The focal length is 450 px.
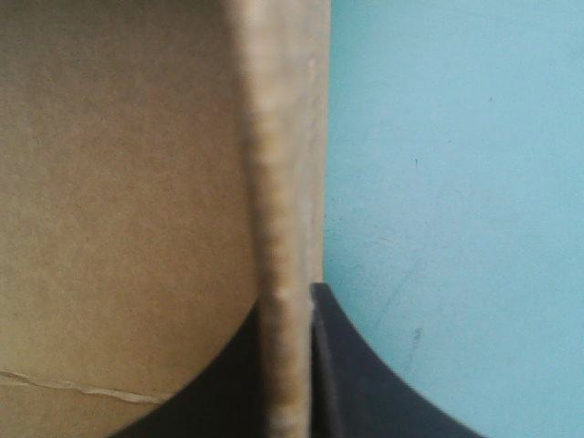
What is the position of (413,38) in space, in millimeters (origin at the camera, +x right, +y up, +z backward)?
(118, 153, -436)

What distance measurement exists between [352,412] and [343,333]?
0.028 meters

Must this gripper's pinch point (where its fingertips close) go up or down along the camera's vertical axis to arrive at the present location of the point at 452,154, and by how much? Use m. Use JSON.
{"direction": "up", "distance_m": 0.070}

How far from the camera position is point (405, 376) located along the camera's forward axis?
34.4 cm

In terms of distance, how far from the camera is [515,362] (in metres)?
0.340

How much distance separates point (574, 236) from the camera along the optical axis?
364 mm

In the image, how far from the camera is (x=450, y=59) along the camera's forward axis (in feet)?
1.392

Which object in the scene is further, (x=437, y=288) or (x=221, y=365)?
(x=437, y=288)

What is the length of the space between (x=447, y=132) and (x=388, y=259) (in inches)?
5.00

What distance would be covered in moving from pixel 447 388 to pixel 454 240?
0.114m

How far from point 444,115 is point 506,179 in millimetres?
77

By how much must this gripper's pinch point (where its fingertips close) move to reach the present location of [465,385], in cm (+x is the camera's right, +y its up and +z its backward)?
(12.9, -10.7, -21.6)

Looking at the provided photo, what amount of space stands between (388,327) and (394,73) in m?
0.232

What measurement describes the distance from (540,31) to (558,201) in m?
0.165

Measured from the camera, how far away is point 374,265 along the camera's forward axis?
1.226 ft

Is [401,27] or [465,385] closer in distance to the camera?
[465,385]

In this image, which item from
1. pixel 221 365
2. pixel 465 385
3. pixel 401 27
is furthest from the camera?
pixel 401 27

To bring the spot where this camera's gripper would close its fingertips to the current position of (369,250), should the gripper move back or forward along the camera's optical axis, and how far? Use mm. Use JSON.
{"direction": "forward", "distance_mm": 256}

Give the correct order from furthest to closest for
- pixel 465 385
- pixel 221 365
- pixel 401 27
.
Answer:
pixel 401 27 > pixel 465 385 > pixel 221 365

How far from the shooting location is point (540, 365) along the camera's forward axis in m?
0.337

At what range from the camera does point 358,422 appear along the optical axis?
6.3 centimetres

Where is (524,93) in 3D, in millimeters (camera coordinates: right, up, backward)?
(208, 93, -405)

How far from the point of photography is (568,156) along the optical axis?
1.259 ft

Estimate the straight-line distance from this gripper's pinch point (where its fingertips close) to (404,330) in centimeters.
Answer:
25.9

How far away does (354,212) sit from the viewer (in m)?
0.390

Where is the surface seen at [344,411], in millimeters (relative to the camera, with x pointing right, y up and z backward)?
(8, -31, -66)
